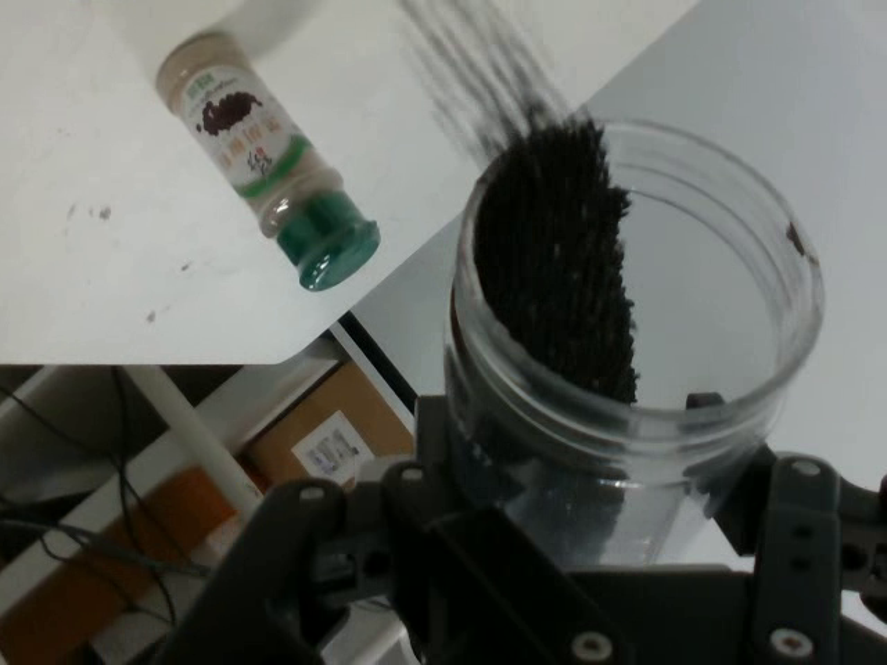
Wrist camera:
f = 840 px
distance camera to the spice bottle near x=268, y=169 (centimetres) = 32
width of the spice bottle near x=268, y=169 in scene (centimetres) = 3
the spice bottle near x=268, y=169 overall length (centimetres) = 11
